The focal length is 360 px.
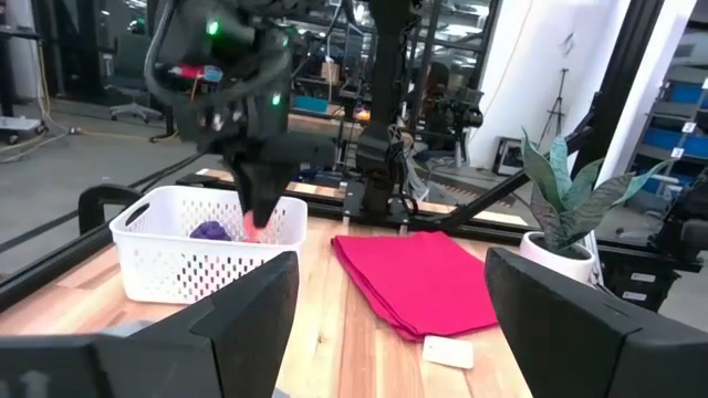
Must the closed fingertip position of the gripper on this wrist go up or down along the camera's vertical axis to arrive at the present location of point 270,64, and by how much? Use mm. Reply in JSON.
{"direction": "up", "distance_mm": 152}

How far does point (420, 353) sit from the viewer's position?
1.220ft

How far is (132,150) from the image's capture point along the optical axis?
372.0cm

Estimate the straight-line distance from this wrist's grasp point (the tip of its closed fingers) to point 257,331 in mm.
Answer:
47

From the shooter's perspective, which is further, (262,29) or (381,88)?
(381,88)

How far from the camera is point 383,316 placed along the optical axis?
16.03 inches

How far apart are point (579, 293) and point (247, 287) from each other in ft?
0.230

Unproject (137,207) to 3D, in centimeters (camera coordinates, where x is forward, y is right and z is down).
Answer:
(40.5, -25.1, 0.5)

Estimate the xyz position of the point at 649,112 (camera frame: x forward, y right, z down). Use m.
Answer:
(4.383, 3.616, -1.119)

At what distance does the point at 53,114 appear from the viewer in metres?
4.430

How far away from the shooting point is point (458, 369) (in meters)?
0.357

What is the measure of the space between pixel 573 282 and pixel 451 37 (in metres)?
5.096

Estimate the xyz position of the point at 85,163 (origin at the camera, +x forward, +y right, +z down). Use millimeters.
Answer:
(3217, -2469, -359)

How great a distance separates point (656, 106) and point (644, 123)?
272 mm

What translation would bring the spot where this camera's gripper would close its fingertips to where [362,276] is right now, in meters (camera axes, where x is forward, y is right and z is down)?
(0.370, -0.004, 0.080)

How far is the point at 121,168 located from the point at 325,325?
3.545m

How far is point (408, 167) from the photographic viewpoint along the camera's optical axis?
666mm

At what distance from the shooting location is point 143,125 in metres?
4.699

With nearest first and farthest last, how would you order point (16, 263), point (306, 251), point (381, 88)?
point (306, 251) < point (381, 88) < point (16, 263)

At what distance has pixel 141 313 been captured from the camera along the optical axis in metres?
0.361

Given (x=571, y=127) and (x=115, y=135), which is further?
(x=571, y=127)

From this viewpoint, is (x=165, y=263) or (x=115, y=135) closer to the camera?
(x=165, y=263)

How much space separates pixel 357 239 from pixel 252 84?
0.312 m

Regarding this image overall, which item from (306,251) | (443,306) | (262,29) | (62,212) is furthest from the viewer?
(62,212)

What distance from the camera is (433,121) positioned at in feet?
6.939

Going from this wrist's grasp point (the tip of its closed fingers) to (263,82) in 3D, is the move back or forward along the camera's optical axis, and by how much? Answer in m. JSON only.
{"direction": "forward", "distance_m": 0.230}

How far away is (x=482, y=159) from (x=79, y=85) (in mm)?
5536
